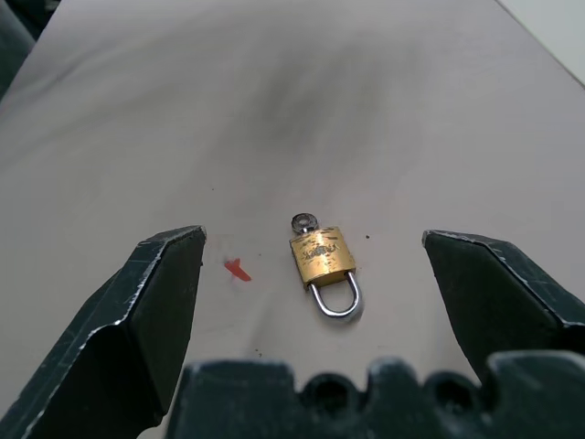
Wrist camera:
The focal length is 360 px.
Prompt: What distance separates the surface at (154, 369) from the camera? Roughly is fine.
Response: ~65 millimeters

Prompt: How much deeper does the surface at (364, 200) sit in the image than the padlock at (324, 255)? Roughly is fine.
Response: ~24 millimeters

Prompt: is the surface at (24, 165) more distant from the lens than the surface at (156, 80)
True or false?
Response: false

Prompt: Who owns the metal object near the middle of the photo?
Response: I can't tell from the photo who owns it.

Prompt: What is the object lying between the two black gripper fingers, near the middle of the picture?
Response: It is a brass-coloured padlock with a silvery shackle.

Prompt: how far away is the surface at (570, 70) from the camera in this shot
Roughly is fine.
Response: ~227 millimeters

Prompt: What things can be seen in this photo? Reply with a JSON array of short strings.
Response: ["brass padlock", "key in the padlock", "red mark", "pale surface", "black gripper"]

